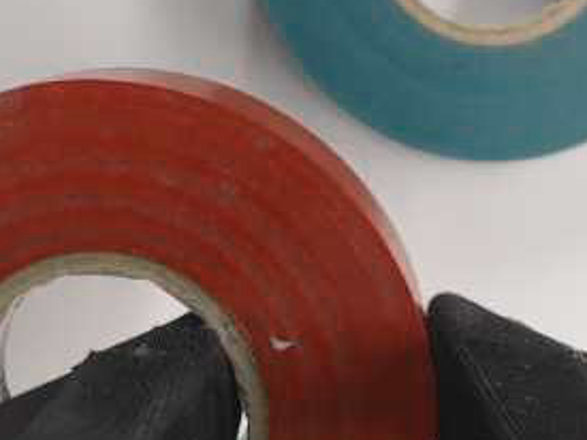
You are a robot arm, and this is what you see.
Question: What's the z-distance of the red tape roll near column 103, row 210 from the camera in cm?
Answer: 13.0

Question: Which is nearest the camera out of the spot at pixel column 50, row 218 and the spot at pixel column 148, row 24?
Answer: spot at pixel column 50, row 218

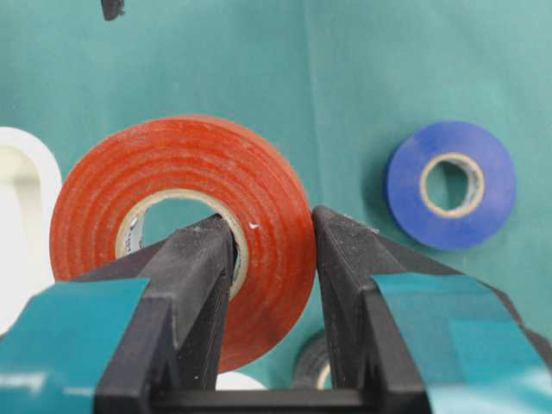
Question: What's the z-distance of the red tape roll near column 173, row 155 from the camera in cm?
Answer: 13.8

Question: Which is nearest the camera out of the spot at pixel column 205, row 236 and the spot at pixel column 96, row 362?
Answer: spot at pixel column 96, row 362

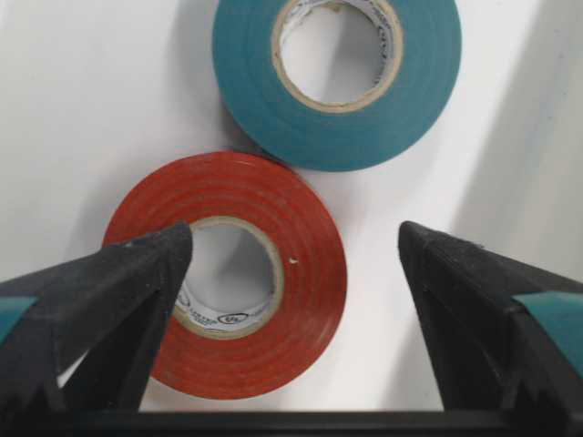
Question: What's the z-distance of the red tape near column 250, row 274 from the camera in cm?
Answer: 19.1

